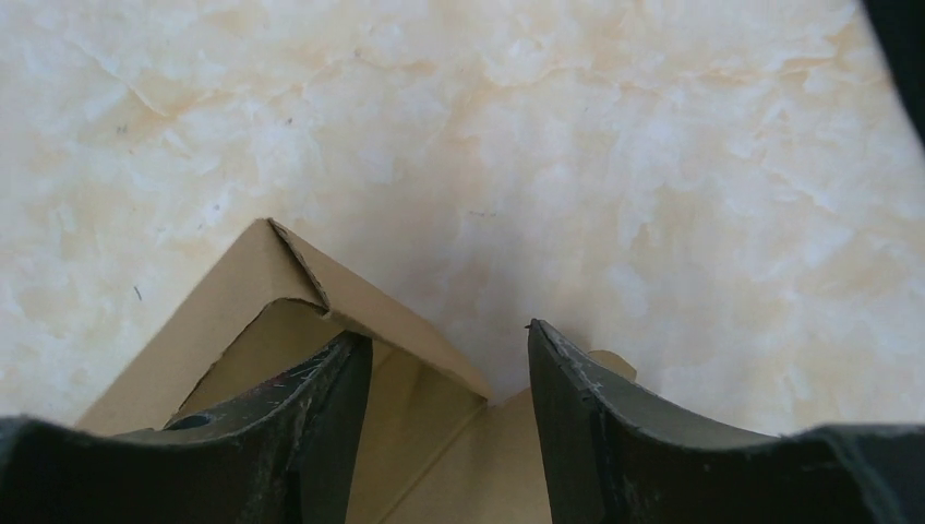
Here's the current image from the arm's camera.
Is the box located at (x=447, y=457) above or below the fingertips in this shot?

The box located at (x=447, y=457) appears below the fingertips in the shot.

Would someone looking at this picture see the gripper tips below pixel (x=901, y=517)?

No.

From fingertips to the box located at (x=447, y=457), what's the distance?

The gap between the jaw tips and the box located at (x=447, y=457) is about 8 cm.

